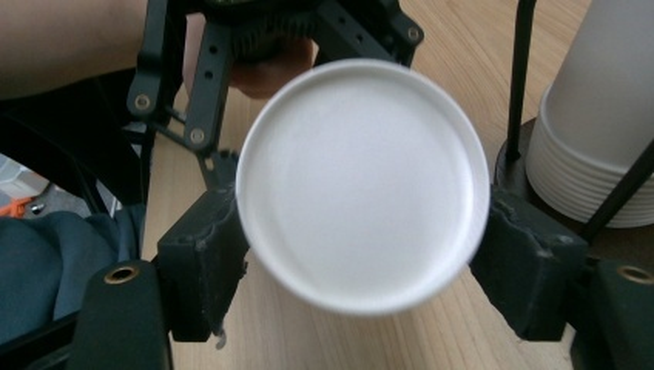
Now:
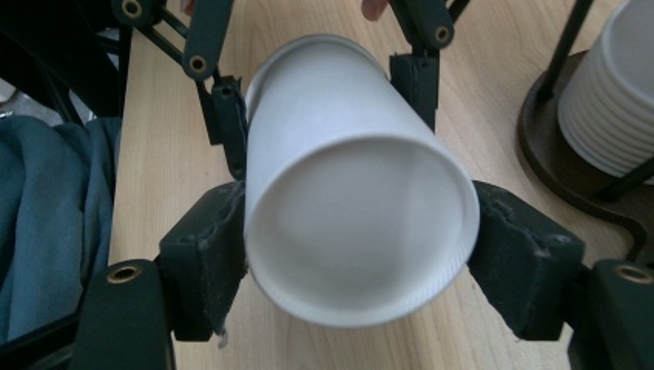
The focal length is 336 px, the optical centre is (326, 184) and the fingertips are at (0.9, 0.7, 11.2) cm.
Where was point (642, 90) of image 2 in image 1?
[578, 150]
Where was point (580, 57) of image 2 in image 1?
[532, 124]
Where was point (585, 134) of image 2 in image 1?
[549, 188]
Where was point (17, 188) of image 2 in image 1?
[56, 280]
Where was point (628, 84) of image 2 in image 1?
[566, 145]
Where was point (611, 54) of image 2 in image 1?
[548, 123]
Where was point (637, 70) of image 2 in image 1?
[570, 134]
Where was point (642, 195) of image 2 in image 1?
[605, 239]
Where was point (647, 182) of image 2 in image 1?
[607, 226]
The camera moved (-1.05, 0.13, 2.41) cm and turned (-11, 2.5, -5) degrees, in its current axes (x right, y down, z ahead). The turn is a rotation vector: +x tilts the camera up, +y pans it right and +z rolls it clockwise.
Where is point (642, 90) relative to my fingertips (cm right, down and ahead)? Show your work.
Same point in image 1: (578, 150)
Lens distortion: small
Corrected for the turn = (578, 150) rotated by (11, -2.5, 5) degrees = (568, 107)
Disparity in x = 568 − 642 = -74 px
Pixels from centre = 568 − 326 = 242 px
Depth = (focal length × move right − pixels from centre × move ahead) ÷ disparity = (336 × (-1.05) − 242 × 2.41) ÷ (-74) = (-352.8 − 583.22) ÷ (-74) = -936.02 ÷ (-74) = 12.6 cm
Right of the camera = (x − centre x) × depth ÷ focal length = (642 − 326) × 12.6 ÷ 336 = 11.8 cm
Down from the camera = (y − centre y) × depth ÷ focal length = (90 − 184) × 12.6 ÷ 336 = -3.5 cm
From the fingertips = (right, down, depth) − fingertips = (11.8, -3.5, 12.6) − (0.9, 0.7, 11.2) = (10.9, -4.2, 1.4) cm
Would closing now pinch that exact spot? no
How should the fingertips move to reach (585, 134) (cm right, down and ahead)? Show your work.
Same point in image 1: (549, 188)
Lens distortion: small
Corrected for the turn = (549, 188) rotated by (11, -2.5, 5) degrees = (532, 142)
Disparity in x = 532 − 585 = -53 px
Pixels from centre = 532 − 326 = 206 px
Depth = (focal length × move right − pixels from centre × move ahead) ÷ disparity = (336 × (-1.05) − 206 × 2.41) ÷ (-53) = (-352.8 − 496.46) ÷ (-53) = -849.26 ÷ (-53) = 16.0 cm
Right of the camera ≈ 12.5 cm
Down from the camera ≈ -2.4 cm
From the fingertips = (right, down, depth) − fingertips = (12.5, -2.4, 16.0) − (0.9, 0.7, 11.2) = (11.6, -3.1, 4.8) cm
Would closing now pinch that exact spot? no
